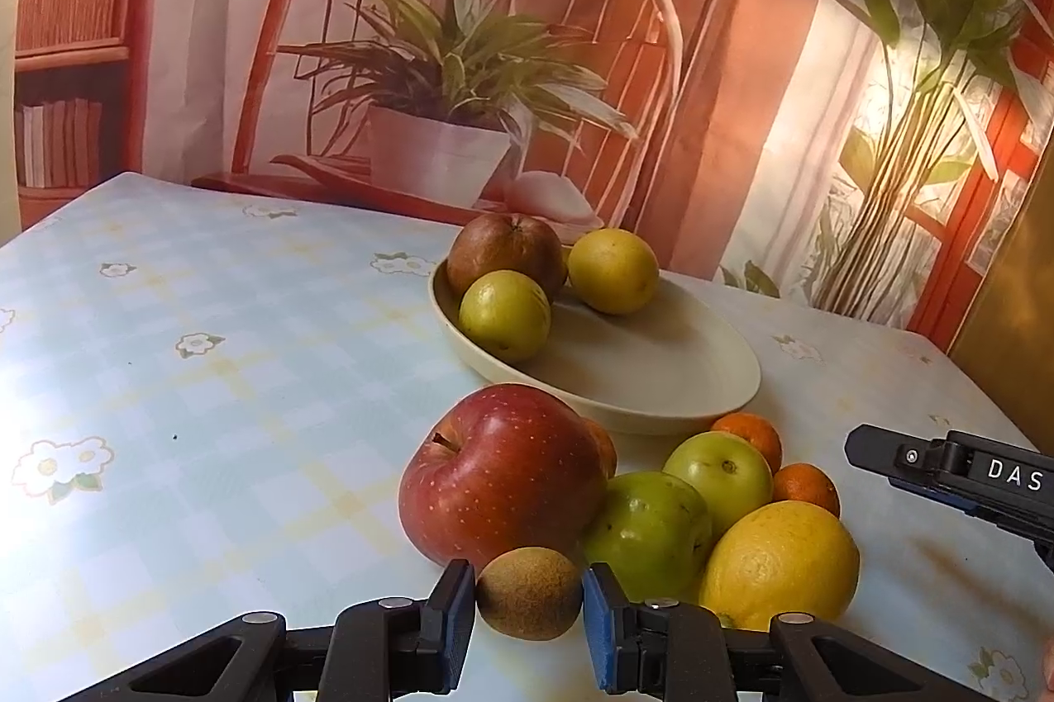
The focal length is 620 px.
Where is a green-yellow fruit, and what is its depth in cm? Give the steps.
Location: (503, 311)
Endpoints: (470, 287), (544, 341)
Apparent size = sqrt((544 - 470)^2 + (341 - 287)^2) = 92 px
Actual size: about 4.6 cm
Depth = focal length * actual size / apparent size = 620 * 4.6 / 92 = 31.0 cm
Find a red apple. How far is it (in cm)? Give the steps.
Location: (507, 471)
Endpoints: (399, 494), (600, 457)
Apparent size = sqrt((600 - 399)^2 + (494 - 457)^2) = 204 px
Actual size: about 6.5 cm
Depth = focal length * actual size / apparent size = 620 * 6.5 / 204 = 19.8 cm
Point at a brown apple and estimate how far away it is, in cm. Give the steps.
Location: (493, 241)
Endpoints: (448, 255), (562, 255)
Apparent size = 562 - 448 = 114 px
Actual size: about 6.4 cm
Depth = focal length * actual size / apparent size = 620 * 6.4 / 114 = 34.8 cm
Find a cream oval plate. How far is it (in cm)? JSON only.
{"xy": [668, 367], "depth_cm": 36.0}
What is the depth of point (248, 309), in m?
0.315
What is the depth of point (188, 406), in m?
0.244
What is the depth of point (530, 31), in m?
0.475
